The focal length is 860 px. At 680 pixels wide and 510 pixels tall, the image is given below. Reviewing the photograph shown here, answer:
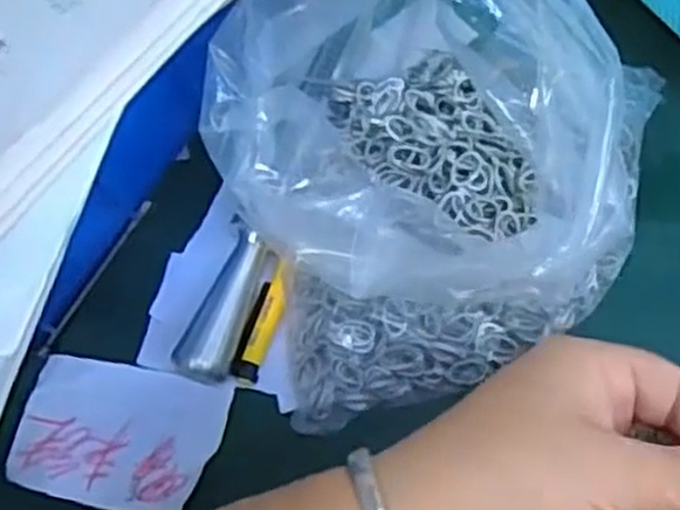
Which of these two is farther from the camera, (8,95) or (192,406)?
(192,406)

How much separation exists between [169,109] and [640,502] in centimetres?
23.8

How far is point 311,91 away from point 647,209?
0.150m

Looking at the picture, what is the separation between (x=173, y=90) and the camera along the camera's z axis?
1.179 feet

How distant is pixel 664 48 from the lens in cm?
38.6

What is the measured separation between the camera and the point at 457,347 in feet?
1.088

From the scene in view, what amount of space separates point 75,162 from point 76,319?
0.370ft

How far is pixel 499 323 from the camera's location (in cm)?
33.0

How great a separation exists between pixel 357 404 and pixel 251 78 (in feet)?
0.423

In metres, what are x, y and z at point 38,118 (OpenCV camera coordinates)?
(-0.092, -0.042, 0.280)

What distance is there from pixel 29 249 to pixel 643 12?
0.283 m

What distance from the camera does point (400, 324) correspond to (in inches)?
13.03

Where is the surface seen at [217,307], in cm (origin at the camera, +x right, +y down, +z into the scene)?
(-4.7, 2.0, 34.5)

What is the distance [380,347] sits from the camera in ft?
1.084

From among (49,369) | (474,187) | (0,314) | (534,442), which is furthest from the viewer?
(49,369)

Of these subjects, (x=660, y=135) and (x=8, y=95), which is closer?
(x=8, y=95)

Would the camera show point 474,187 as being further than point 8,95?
Yes

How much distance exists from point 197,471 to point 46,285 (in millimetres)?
103

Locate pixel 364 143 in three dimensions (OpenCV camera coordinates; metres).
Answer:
(0.010, -0.044, 0.339)

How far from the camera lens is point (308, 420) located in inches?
13.08

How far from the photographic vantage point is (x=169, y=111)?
36.5 centimetres

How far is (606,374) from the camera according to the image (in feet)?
0.848

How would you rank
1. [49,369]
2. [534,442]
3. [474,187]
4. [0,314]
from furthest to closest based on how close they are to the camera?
1. [49,369]
2. [474,187]
3. [0,314]
4. [534,442]
